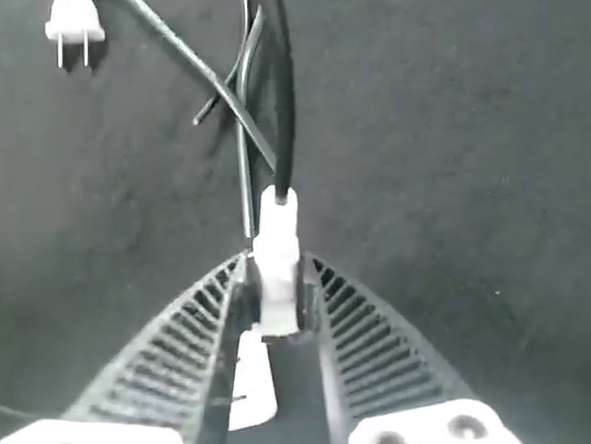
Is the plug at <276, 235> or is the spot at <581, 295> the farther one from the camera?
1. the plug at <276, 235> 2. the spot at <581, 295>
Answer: 2
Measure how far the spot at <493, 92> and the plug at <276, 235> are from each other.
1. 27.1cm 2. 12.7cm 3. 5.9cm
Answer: 2
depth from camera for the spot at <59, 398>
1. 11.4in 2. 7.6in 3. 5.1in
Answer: 2
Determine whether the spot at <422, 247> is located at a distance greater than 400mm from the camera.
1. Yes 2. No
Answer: 2
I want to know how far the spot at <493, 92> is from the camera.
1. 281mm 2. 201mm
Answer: 2
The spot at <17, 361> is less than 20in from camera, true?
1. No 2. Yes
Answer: 2
